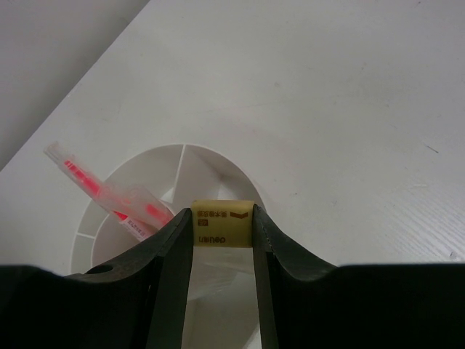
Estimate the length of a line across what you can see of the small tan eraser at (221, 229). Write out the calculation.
Actual span ≈ 2.3 cm
Opposite edges: (221, 247), (222, 200)
Span in pixels = √((222 − 221)² + (247 − 200)²) = 47 px
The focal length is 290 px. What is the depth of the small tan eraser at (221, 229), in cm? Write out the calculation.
Depth = focal length × actual span / span in pixels = 290 × 2.3 / 47 = 14.2 cm
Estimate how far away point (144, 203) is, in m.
0.157
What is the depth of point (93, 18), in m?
0.391
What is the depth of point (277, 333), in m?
0.070
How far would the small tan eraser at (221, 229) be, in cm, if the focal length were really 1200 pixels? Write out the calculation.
Depth = focal length × actual span / span in pixels = 1200 × 2.3 / 47 = 58.7 cm
